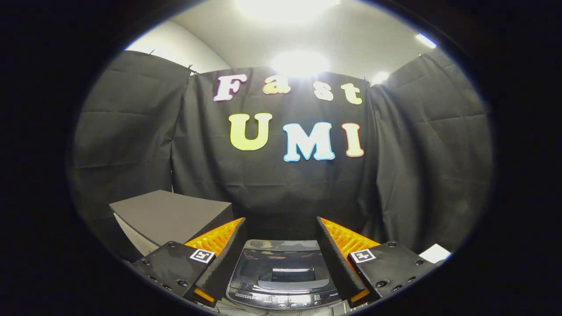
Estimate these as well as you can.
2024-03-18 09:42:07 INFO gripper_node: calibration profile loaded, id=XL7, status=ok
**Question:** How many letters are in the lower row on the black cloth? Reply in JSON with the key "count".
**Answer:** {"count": 3}

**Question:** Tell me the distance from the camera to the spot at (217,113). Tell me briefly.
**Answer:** It's about 38 inches away.

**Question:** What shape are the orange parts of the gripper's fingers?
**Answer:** Roughly triangular, like wedges

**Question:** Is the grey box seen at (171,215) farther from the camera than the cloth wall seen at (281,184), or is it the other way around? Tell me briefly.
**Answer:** The cloth wall, by depth.

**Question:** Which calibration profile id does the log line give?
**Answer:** The calibration profile id is XL7.

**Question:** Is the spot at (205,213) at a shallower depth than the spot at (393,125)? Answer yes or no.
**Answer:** yes

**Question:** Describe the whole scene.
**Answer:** A gripper with orange and black fingers faces an area enclosed by black cloth, with colourful letters fixed to the back. A grey box stands on the left, and a dark, glossy object sits between the fingers. Bright lights shine from the ceiling above.

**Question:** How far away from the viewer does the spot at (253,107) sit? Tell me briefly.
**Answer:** That's 40 inches.

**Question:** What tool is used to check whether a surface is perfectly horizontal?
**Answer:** A spirit level

